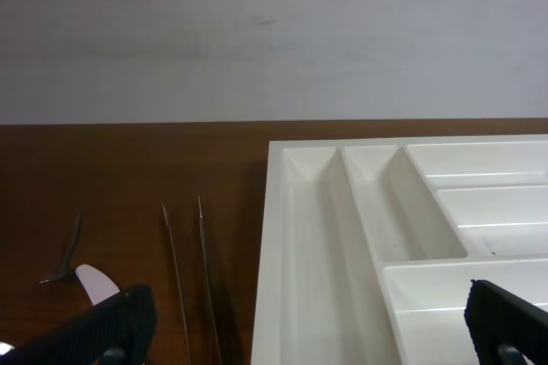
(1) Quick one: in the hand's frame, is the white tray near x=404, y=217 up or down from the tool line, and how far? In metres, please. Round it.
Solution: down by 0.13
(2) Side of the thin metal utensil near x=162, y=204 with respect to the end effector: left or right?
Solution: left
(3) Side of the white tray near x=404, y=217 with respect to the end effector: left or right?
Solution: right
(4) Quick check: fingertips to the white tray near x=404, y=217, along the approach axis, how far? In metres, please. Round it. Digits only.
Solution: 0.25
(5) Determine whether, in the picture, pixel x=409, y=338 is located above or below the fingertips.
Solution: below
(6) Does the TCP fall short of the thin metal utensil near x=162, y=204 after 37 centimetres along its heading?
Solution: nope
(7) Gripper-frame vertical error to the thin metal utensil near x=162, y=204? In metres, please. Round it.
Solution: down by 0.13
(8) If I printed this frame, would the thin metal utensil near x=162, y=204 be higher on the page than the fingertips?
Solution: yep
